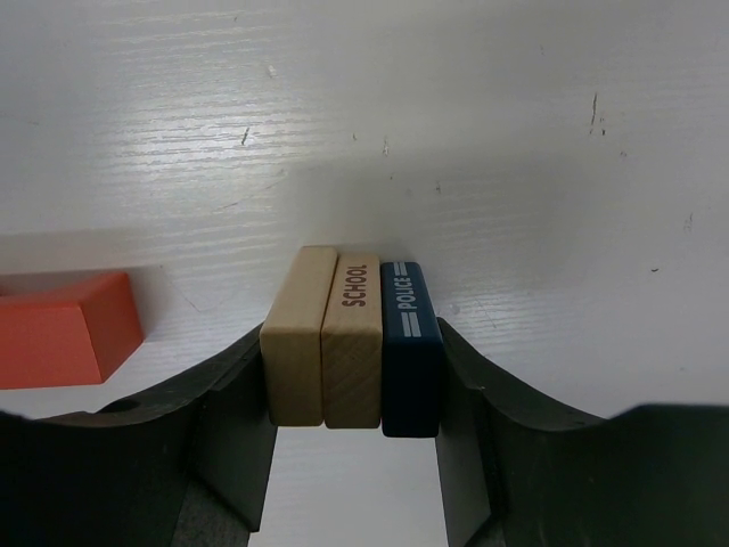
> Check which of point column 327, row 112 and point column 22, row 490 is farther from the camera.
point column 327, row 112
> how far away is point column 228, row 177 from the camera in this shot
15 cm
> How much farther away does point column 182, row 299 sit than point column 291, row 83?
2 cm
